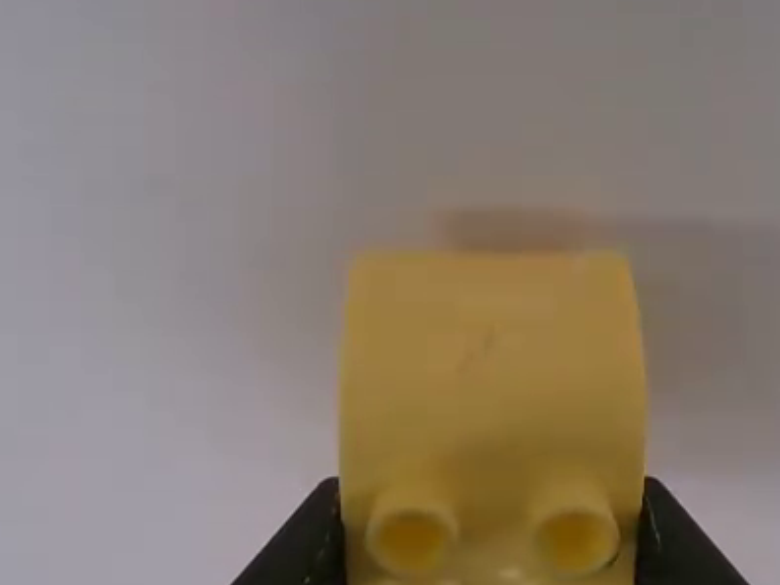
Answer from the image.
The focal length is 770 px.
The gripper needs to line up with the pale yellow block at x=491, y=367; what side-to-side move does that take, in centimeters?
Around 0.1 cm right.
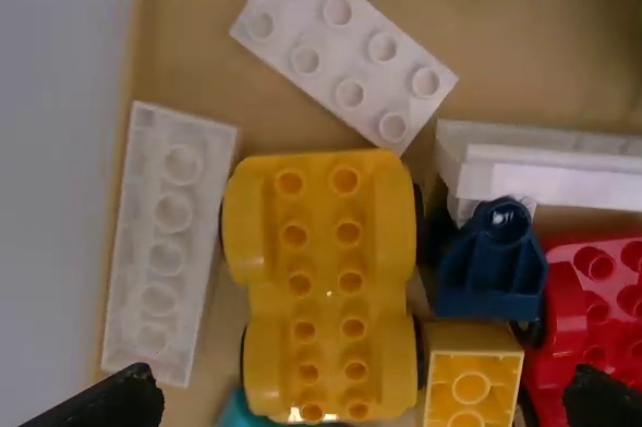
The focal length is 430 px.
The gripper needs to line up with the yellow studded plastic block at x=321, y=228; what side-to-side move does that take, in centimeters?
Around 1.2 cm left.
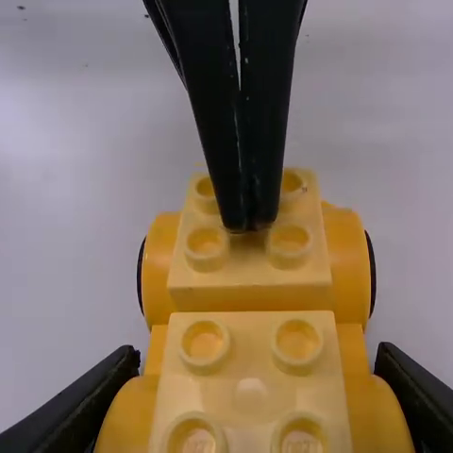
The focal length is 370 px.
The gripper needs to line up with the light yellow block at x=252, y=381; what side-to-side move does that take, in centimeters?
Around 0.1 cm left.
